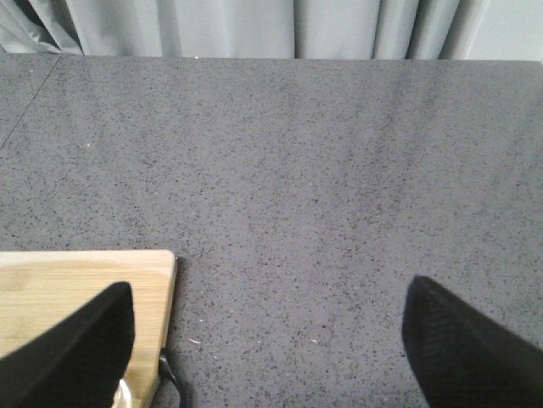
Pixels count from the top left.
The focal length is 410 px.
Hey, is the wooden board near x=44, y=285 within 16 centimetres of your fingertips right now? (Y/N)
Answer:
N
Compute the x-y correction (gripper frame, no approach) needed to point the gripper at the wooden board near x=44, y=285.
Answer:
17.4 centimetres left, 10.6 centimetres down
